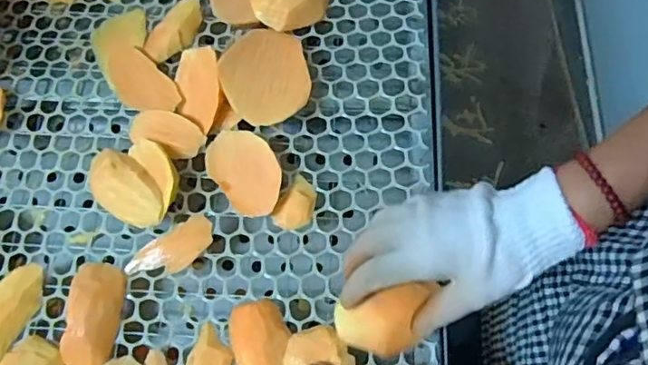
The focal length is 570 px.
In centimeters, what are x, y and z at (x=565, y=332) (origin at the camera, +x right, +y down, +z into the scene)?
(15.9, 9.9, 38.1)

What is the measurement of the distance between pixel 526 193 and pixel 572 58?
1.207 metres

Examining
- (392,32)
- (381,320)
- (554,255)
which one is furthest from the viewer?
(392,32)

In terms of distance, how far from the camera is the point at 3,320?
442 mm

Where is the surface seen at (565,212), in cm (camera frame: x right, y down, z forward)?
(15.2, 1.9, 36.4)

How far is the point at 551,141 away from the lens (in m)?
1.327

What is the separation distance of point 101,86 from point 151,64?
0.052 meters

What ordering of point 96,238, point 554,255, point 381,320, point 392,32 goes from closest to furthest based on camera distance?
point 554,255 < point 381,320 < point 96,238 < point 392,32

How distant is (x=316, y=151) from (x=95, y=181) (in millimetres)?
192

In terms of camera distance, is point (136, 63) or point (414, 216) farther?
point (136, 63)

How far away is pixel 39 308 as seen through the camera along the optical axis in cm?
45.9

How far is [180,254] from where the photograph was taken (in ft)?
1.535

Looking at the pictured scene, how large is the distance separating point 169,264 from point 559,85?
1209mm

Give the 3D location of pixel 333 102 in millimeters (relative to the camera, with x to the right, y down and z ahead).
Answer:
(8, -73, 516)

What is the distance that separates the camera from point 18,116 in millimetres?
514

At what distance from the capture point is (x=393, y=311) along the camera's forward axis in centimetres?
42.6

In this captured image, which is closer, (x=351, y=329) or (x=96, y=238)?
(x=351, y=329)

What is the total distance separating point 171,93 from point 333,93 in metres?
0.146

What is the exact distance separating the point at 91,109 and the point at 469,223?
355mm

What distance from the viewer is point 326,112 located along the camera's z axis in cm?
51.3

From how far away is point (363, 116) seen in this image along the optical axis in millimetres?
513

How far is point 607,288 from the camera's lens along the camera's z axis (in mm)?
383
